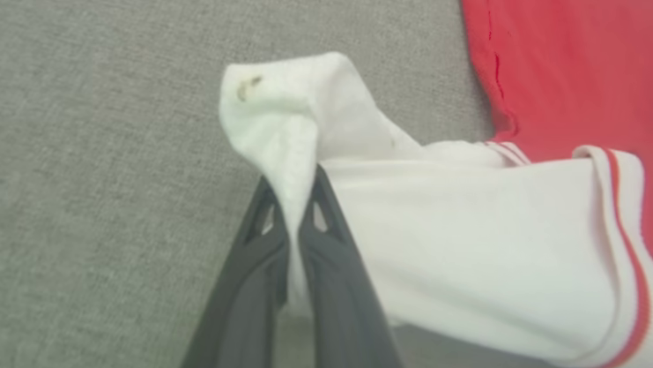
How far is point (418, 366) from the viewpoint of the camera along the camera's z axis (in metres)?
0.145

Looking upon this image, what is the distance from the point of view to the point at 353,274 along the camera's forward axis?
2.87 inches

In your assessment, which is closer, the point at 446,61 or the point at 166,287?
the point at 166,287

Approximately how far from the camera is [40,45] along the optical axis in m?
0.165

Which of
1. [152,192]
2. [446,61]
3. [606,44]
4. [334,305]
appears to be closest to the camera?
[334,305]

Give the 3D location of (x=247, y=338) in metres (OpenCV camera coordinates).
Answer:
(-0.011, 0.022, 0.064)

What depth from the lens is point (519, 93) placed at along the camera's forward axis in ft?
0.683

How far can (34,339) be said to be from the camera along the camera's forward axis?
0.119 m

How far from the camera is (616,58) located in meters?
0.250

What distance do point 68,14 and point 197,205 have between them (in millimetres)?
108

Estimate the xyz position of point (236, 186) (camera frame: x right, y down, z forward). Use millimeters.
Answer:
(-32, 1, 155)

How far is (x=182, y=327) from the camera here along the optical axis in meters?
0.131

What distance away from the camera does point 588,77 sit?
23.3cm

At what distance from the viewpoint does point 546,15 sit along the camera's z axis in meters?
0.262

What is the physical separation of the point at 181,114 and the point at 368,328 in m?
0.125

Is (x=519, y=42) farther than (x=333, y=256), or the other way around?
(x=519, y=42)

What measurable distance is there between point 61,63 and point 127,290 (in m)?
0.096

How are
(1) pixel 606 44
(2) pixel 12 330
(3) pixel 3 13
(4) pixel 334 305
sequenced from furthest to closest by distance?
(1) pixel 606 44, (3) pixel 3 13, (2) pixel 12 330, (4) pixel 334 305

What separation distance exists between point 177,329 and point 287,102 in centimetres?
8.1

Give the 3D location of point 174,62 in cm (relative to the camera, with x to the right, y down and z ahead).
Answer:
(-6.3, -5.0, 17.5)

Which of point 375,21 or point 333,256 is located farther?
point 375,21

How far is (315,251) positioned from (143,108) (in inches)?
4.51

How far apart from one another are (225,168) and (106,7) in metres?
0.098
